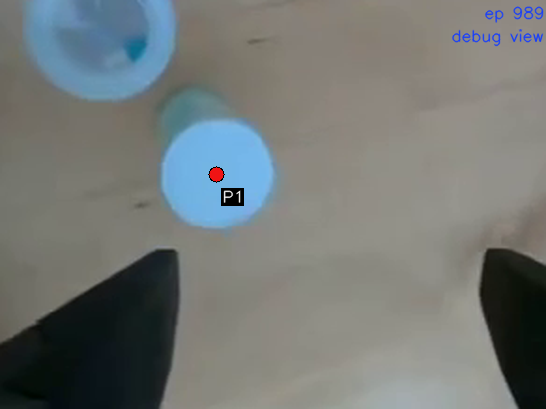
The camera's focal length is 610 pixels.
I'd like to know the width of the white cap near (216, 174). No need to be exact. 26mm.
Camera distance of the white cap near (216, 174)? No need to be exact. 141mm.
